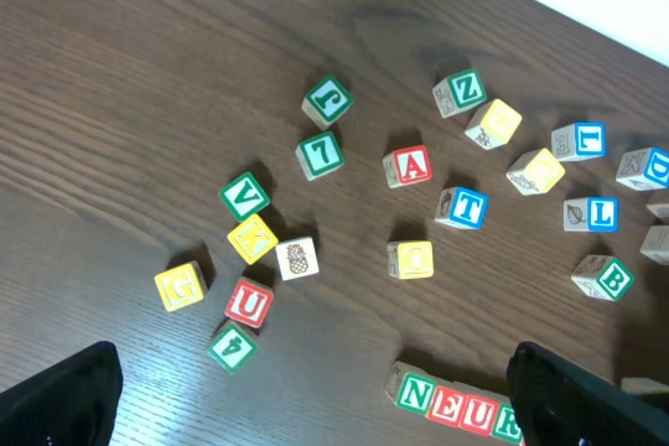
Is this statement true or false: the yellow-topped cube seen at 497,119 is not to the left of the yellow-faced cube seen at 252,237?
true

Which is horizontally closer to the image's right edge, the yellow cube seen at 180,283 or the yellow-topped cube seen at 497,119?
the yellow-topped cube

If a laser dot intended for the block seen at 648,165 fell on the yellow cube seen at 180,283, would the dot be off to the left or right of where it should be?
left

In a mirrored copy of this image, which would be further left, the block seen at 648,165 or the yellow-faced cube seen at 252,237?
the block

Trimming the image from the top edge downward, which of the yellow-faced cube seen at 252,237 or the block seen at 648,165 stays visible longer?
the yellow-faced cube

